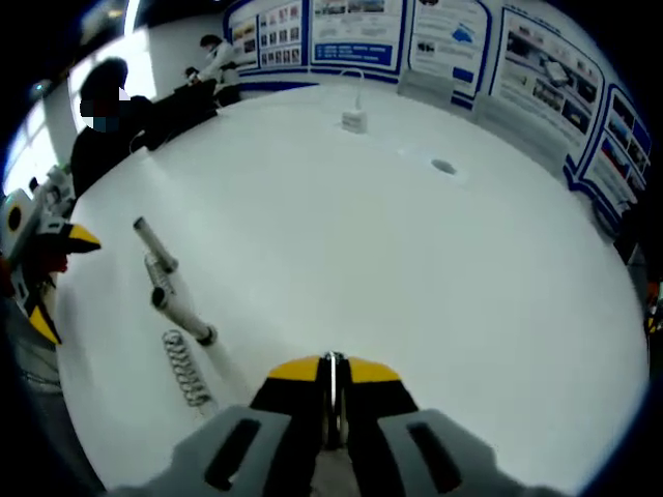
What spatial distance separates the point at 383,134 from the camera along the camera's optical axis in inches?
13.59

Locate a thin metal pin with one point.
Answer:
(332, 399)

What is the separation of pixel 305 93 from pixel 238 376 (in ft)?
2.622

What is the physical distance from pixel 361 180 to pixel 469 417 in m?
0.250

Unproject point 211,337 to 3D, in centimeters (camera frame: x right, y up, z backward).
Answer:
(-8.1, -5.3, -12.0)

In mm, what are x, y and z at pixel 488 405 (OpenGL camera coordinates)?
(108, -105, -97)

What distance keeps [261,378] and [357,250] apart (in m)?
0.119

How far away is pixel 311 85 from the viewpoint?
2.130 meters

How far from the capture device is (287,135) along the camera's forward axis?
12.80 inches

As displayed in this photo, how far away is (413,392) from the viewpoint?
10.9 centimetres

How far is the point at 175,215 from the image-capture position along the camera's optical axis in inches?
7.71

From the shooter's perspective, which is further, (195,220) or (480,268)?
(195,220)

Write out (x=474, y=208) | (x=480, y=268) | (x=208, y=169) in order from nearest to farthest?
1. (x=480, y=268)
2. (x=474, y=208)
3. (x=208, y=169)

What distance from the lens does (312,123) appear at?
14.32 inches

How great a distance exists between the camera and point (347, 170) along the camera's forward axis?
9.90 inches

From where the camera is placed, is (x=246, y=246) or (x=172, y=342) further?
(x=246, y=246)

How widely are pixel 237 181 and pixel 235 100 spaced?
2.581 meters

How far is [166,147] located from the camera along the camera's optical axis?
13.57 inches
